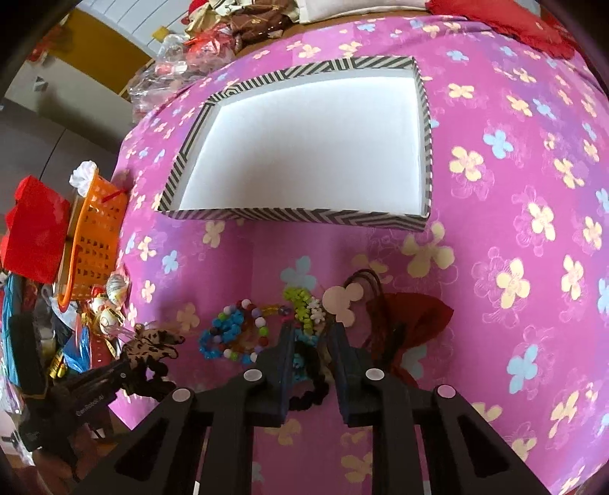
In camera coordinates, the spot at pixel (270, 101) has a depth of 280 mm.
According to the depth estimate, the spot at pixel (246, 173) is 265 mm from the camera.
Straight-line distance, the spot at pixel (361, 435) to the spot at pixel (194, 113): 609 mm.
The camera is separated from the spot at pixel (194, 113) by 385 mm.
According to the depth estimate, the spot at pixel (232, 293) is 243 mm from the camera.
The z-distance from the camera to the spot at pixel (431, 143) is 151 mm.
